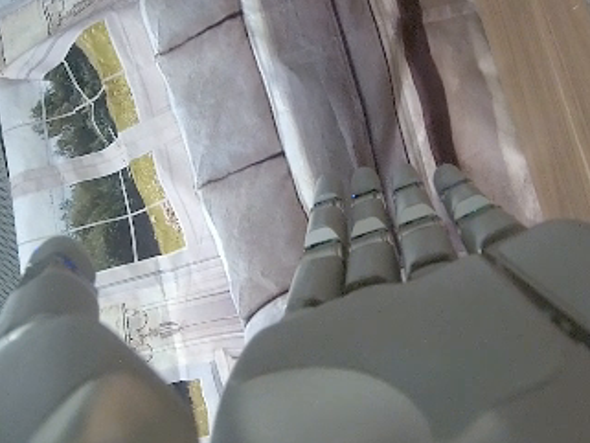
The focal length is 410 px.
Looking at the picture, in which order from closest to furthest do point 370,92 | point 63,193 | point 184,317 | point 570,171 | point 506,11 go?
point 570,171, point 506,11, point 370,92, point 184,317, point 63,193

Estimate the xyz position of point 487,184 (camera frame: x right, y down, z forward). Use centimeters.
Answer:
(26.3, -4.6, 53.8)

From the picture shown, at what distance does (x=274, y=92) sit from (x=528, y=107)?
0.32 metres

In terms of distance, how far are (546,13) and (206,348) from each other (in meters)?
0.59

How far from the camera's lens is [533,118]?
436 millimetres

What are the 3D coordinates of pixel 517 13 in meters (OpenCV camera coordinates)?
(0.233, -0.200, 0.402)

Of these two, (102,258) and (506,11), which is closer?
(506,11)

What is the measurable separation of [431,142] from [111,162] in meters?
0.53

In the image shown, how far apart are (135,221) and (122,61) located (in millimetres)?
238

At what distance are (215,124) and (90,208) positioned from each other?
0.957 ft

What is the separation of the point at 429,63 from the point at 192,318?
1.630 feet

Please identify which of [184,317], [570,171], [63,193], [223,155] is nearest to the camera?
[570,171]

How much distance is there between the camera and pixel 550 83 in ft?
1.22

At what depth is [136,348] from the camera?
0.71 meters

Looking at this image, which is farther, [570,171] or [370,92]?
[370,92]

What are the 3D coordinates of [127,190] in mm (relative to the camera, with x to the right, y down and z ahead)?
(-282, -51, 722)

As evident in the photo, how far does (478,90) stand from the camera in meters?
0.53

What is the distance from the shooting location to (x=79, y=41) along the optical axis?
0.65 meters

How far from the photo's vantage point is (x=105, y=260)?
28.36 inches

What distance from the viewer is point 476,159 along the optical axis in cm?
53.7

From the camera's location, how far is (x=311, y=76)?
0.54 m

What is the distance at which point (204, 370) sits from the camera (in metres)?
0.67
